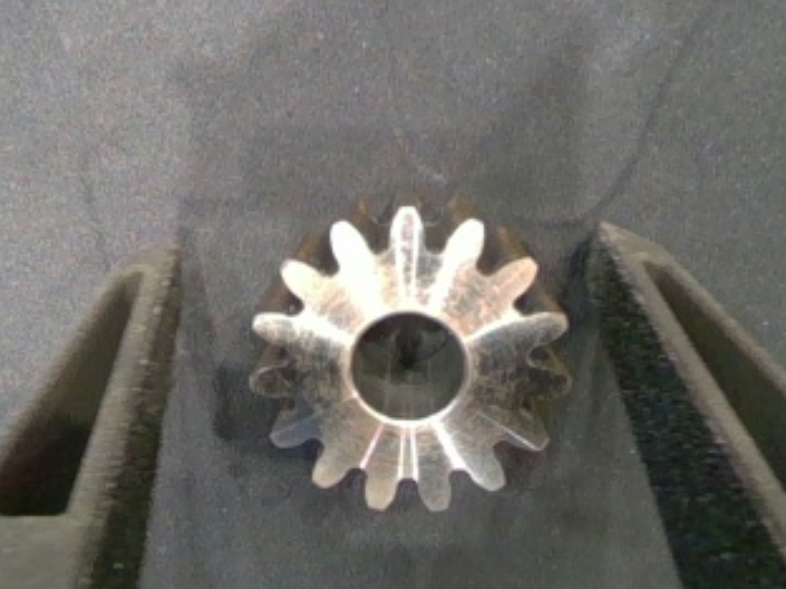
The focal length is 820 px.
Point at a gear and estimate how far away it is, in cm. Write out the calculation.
Pixel: (414, 368)
Opposite edges: (265, 356), (552, 356)
Size in the image = 552 - 265 = 287 px
True size ~ 3.9 cm
Depth = focal length * true size / size in the image = 820 * 3.9 / 287 = 11.1 cm
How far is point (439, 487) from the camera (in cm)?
11.3
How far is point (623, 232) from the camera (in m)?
0.12
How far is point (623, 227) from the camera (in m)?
0.12
